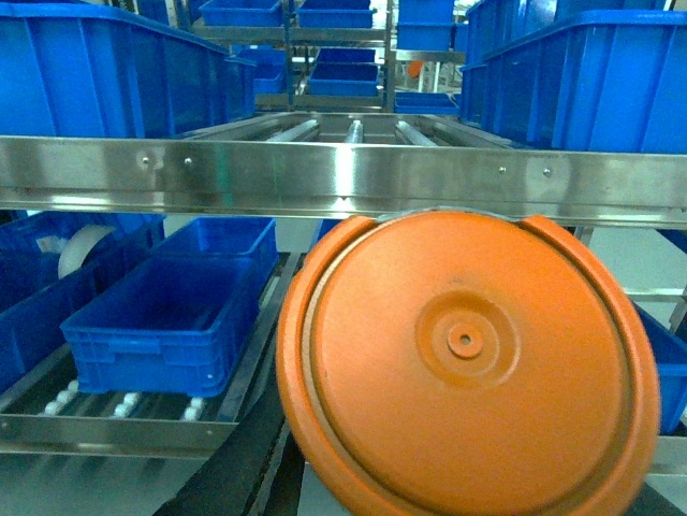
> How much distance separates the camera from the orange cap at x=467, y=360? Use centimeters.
6.7 cm
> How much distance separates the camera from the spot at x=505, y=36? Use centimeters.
97.6 cm
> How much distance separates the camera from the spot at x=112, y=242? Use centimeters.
130.1 cm
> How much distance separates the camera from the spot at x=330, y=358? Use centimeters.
6.7 cm
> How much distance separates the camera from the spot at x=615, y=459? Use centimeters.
6.5 cm
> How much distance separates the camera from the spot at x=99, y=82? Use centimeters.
53.7 cm
